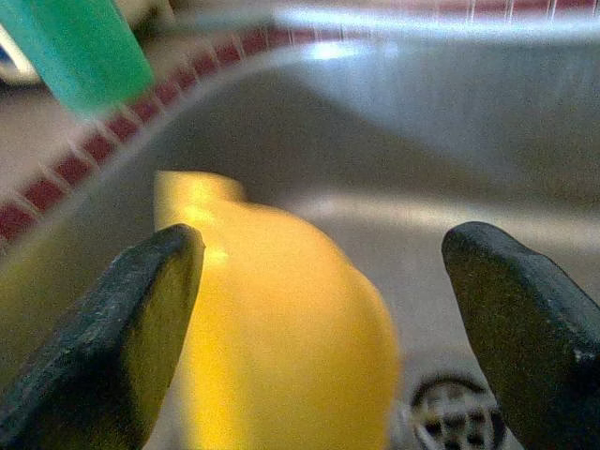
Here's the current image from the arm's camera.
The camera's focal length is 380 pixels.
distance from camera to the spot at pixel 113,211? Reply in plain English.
Roughly 21.7 cm from the viewpoint.
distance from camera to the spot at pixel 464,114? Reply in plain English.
Roughly 22.4 cm from the viewpoint.
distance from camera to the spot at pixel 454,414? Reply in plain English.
Roughly 21.5 cm from the viewpoint.
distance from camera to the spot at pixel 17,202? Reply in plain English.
Roughly 18.8 cm from the viewpoint.
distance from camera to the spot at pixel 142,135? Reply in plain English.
Roughly 23.3 cm from the viewpoint.
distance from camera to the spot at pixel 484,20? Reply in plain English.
Roughly 21.1 cm from the viewpoint.
